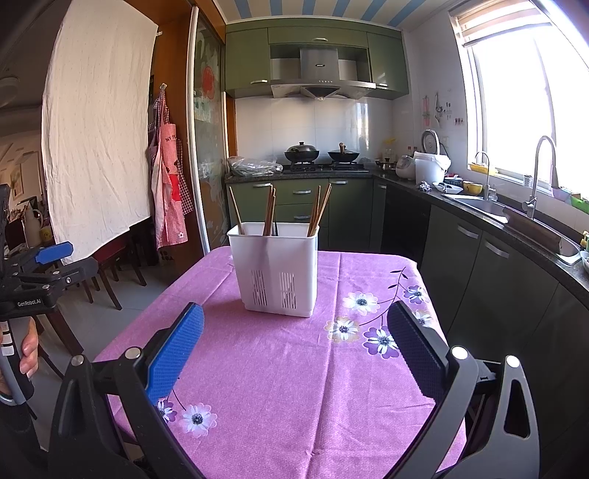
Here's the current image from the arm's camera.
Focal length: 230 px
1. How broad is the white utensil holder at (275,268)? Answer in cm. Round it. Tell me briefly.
About 14 centimeters across.
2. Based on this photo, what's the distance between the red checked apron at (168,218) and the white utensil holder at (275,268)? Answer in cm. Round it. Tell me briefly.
116 centimeters
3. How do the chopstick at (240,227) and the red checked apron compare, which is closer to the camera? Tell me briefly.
The chopstick, I think.
